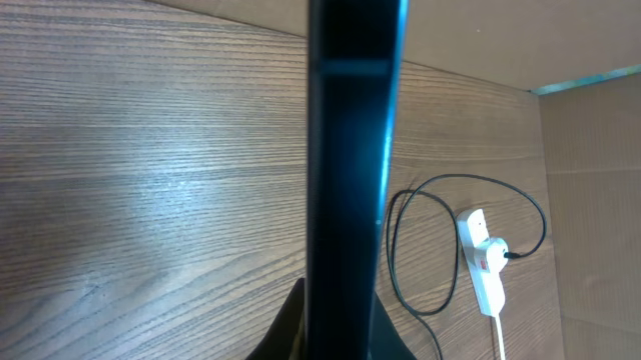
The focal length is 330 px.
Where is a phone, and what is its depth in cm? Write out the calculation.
Location: (351, 149)
Opposite edges: (307, 179), (387, 180)
Size in pixels = sqrt((387 - 307)^2 + (180 - 179)^2) = 80 px
Physical size: about 1.2 cm
Depth = focal length * physical size / size in pixels = 330 * 1.2 / 80 = 5.0 cm
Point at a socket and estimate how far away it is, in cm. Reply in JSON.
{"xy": [484, 269], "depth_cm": 56.7}
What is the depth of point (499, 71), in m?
0.64
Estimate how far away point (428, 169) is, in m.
0.55
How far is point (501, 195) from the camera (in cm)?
69.7
